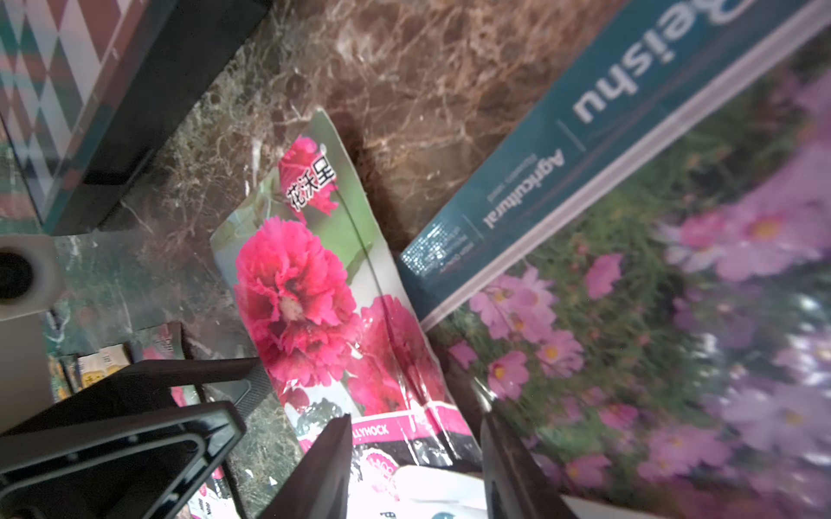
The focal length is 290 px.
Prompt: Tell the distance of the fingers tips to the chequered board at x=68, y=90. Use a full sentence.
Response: The chequered board at x=68, y=90 sits 226 mm from the gripper's fingertips.

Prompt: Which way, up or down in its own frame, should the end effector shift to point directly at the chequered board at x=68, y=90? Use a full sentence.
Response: In the gripper frame, pointing straight at the chequered board at x=68, y=90 requires the gripper to move up.

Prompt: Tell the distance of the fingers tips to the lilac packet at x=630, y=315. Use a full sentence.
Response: The lilac packet at x=630, y=315 sits 70 mm from the gripper's fingertips.

